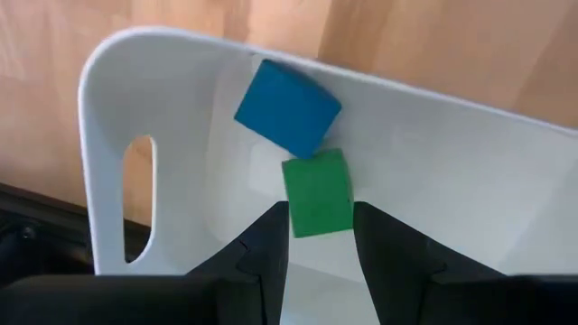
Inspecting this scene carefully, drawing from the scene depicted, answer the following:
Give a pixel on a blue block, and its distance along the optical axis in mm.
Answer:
(288, 107), 125 mm

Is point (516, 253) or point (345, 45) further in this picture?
point (516, 253)

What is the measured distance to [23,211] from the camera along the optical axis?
18.0cm

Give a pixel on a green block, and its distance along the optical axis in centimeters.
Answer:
(317,191), 13.7 centimeters

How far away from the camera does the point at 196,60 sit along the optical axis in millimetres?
121

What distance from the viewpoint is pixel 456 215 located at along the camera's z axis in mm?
162

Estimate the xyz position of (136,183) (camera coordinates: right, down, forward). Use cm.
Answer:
(-10.0, 1.2, 18.8)

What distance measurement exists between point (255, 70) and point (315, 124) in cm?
4.5

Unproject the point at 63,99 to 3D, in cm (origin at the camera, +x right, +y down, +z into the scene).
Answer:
(-13.4, -3.9, 17.0)

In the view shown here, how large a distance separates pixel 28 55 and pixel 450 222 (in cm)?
25.4

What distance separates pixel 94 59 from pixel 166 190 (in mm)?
72

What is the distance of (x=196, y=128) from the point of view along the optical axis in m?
0.147

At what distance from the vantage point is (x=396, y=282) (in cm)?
7.0

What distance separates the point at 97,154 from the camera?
8.6 centimetres

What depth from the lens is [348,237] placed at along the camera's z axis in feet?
0.589

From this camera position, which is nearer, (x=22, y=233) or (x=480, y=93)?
(x=480, y=93)

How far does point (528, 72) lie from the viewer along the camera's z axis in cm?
12.9

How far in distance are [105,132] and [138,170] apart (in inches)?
4.16

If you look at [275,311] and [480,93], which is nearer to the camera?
[275,311]
